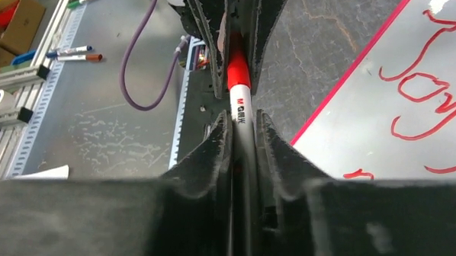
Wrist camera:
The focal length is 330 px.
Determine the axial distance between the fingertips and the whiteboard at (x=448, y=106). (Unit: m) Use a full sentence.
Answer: The axial distance from the jaws to the whiteboard at (x=448, y=106) is 0.066 m.
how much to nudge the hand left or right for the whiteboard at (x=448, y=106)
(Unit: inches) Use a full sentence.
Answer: The sideways correction needed to align the end effector with the whiteboard at (x=448, y=106) is 6.1 in to the right.
